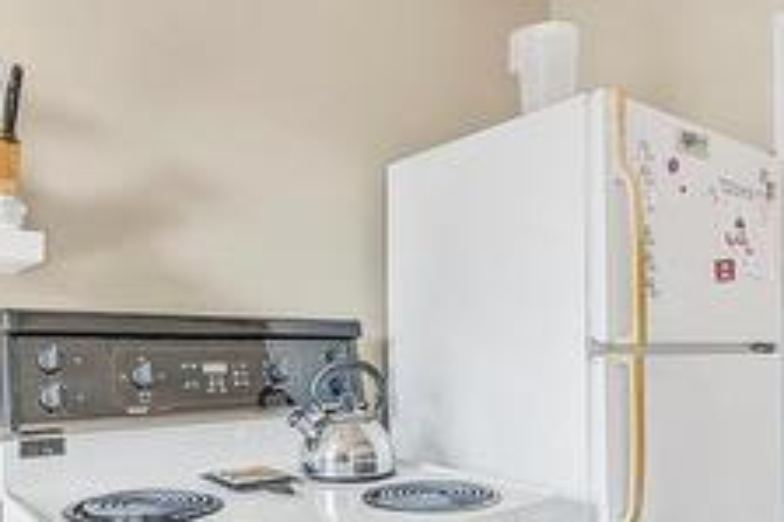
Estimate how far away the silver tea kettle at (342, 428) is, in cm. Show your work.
Edges: (342, 357), (342, 483)
True span ~ 25.3 cm
Span in the image = 483 - 357 = 126 px
Focal length ~ 720 px
Depth = focal length * true span / span in the image = 720 * 25.3 / 126 = 144.6 cm
